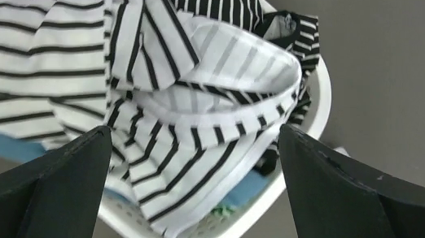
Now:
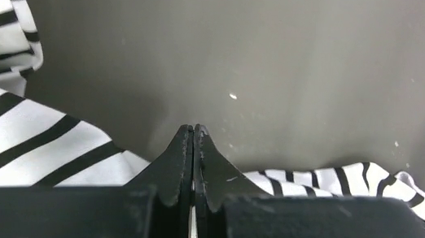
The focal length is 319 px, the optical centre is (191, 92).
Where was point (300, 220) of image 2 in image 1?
on the gripper
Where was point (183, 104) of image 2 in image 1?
out of view
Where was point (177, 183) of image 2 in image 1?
on the gripper
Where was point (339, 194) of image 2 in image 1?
on the gripper
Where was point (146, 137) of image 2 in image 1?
out of view
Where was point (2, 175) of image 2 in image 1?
out of view
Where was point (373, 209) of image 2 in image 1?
on the gripper
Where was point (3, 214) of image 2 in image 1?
on the gripper
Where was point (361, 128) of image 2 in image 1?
out of view
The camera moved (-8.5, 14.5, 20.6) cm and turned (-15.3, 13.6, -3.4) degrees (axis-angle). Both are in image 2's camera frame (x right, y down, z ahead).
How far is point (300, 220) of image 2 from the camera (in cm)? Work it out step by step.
Match in image 1: it moves with the camera, so can't triangulate
Estimated depth ~ 3.2 cm
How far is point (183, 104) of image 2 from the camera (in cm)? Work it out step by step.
Match in image 1: out of view, so can't triangulate
Estimated depth ~ 17.8 cm
